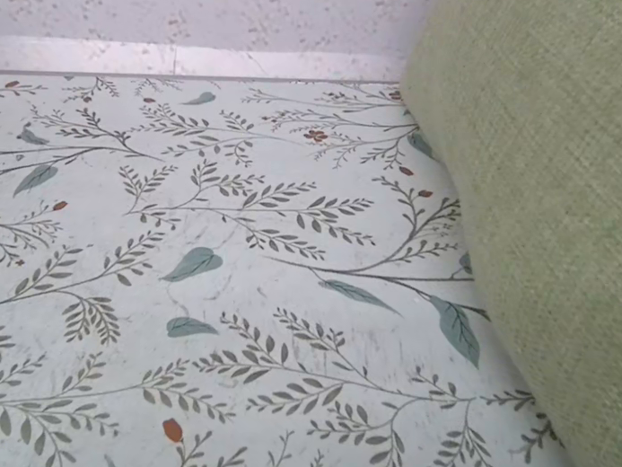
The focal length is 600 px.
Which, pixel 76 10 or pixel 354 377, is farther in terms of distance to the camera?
pixel 76 10

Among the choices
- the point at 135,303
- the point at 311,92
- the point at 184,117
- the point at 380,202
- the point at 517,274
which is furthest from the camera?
the point at 311,92

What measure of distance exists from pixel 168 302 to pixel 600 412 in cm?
18.1

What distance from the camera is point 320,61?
0.521m

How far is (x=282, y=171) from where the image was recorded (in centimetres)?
37.9

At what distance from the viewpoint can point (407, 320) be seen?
0.969 feet

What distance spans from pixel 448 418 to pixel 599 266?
0.094 metres

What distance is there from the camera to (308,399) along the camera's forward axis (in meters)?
0.257

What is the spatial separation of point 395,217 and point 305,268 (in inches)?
2.79

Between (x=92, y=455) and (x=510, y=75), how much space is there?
21.1cm

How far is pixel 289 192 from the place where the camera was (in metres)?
0.362

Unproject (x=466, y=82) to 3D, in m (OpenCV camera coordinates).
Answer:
(0.071, -0.067, 0.282)

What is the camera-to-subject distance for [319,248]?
1.076ft

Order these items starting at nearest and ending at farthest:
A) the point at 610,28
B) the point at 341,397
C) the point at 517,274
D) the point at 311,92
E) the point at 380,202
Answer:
1. the point at 610,28
2. the point at 517,274
3. the point at 341,397
4. the point at 380,202
5. the point at 311,92

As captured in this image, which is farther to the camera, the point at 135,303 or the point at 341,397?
the point at 135,303

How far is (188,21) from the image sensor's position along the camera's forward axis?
19.24 inches

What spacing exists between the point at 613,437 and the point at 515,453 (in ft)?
0.210

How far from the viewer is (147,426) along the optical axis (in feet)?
0.782

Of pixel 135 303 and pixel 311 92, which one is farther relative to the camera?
pixel 311 92

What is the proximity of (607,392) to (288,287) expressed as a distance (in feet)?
0.493

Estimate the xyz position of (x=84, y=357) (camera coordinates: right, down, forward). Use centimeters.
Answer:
(-9.8, 4.9, 25.8)

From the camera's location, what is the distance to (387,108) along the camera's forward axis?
45.0 cm

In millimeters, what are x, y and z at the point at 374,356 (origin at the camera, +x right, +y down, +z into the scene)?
(27, 50, 277)
